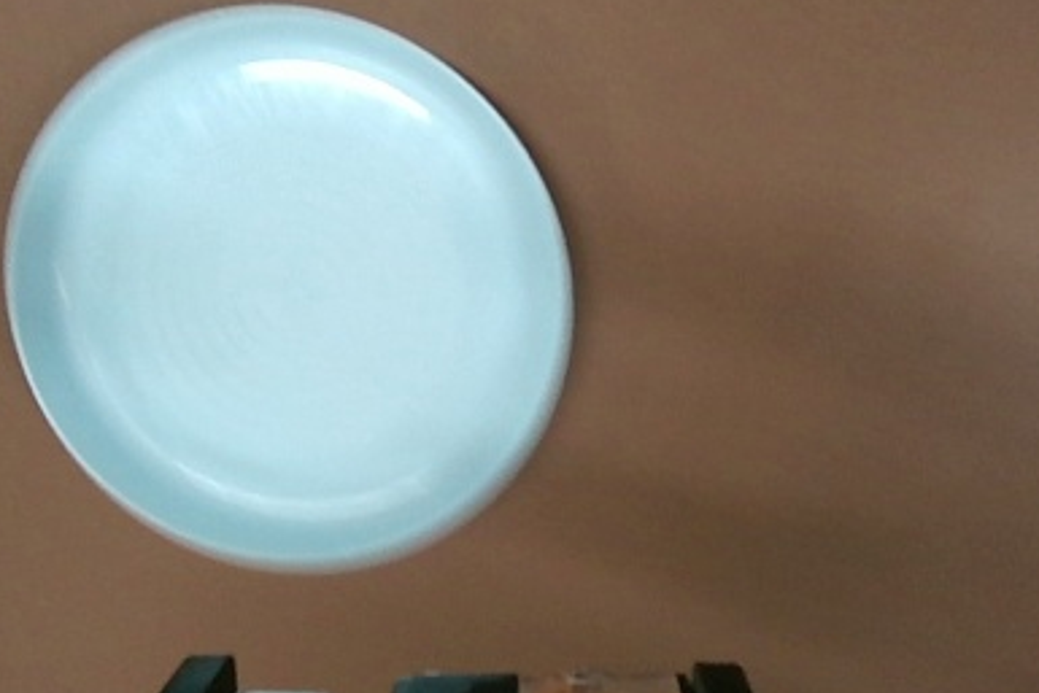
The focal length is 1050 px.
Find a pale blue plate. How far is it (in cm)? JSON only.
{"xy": [287, 270], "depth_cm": 35.3}
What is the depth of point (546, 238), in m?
0.341
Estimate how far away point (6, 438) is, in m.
0.375
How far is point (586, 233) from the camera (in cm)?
35.3
